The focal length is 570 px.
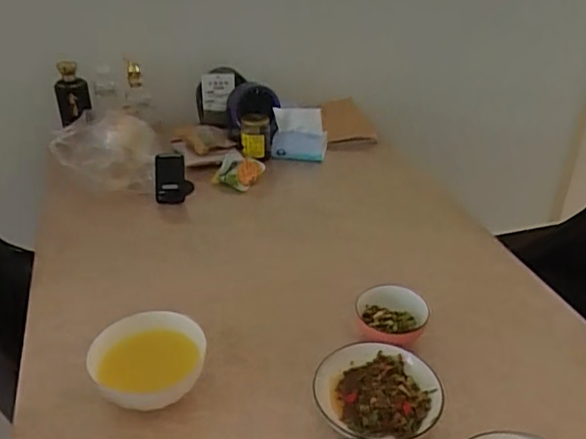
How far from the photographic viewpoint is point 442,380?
819mm

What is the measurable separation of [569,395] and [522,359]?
90 millimetres

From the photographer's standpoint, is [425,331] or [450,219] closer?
[425,331]

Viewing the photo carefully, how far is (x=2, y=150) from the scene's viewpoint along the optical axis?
116.9 cm

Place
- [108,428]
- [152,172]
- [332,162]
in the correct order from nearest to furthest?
[108,428]
[152,172]
[332,162]

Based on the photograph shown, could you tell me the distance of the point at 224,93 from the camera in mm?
1397

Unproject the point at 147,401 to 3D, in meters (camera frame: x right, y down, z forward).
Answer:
(-0.191, 0.240, 0.747)

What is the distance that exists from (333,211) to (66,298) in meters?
0.564

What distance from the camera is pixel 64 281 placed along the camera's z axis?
108.9 cm

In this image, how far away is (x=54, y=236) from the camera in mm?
1283

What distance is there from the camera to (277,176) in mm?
1283

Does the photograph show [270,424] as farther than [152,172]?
No

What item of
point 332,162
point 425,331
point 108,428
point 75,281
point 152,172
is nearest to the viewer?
point 108,428

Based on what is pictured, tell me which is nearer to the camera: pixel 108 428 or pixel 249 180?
pixel 108 428

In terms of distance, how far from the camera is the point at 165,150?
54.11 inches

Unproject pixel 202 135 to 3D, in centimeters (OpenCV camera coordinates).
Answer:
(-21.0, -19.5, 131.7)

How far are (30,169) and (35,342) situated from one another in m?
0.376

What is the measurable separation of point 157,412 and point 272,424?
157 millimetres

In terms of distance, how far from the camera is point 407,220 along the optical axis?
47.97 inches

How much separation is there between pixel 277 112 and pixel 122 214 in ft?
1.423

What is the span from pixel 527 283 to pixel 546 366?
0.200 metres

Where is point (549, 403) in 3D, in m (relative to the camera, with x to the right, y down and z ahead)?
(0.368, 0.264, 0.809)

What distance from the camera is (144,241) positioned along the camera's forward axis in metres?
1.211
